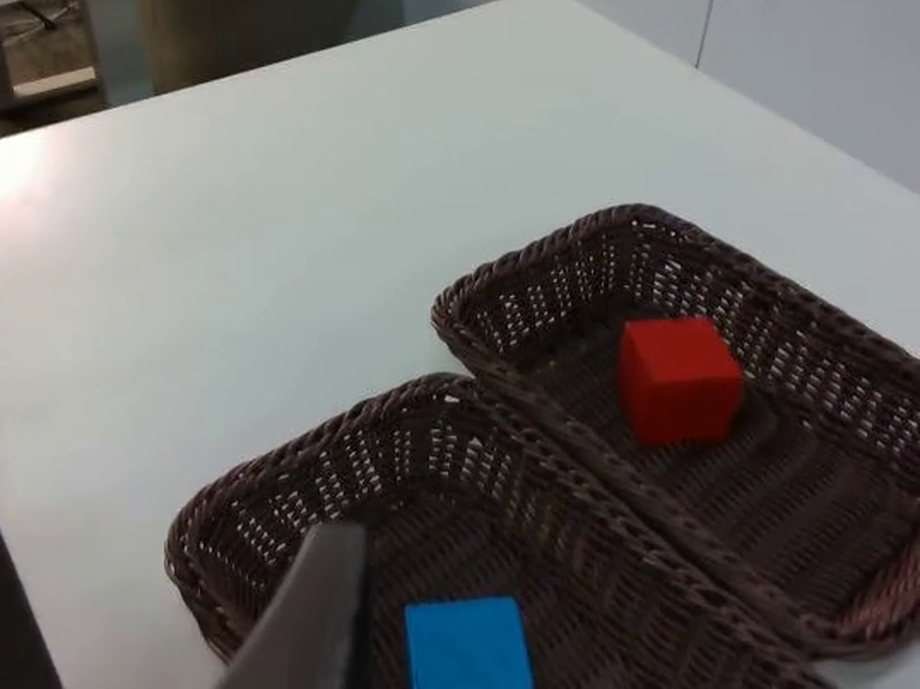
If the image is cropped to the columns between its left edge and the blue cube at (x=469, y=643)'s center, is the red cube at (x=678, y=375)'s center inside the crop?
No.

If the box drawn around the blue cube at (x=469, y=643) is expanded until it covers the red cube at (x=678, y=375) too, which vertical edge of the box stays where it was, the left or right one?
Left.

